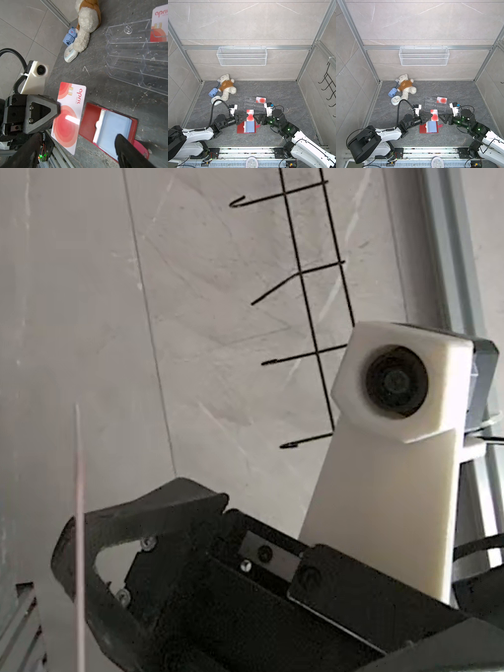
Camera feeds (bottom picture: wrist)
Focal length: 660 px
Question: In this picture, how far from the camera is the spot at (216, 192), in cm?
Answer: 67.7

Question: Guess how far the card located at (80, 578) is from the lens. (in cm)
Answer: 17.8

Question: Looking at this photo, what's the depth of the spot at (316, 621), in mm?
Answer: 228

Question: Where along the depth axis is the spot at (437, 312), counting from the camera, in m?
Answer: 0.703

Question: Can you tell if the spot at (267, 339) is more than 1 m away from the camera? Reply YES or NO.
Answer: NO

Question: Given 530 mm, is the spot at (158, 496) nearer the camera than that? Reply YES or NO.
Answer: YES

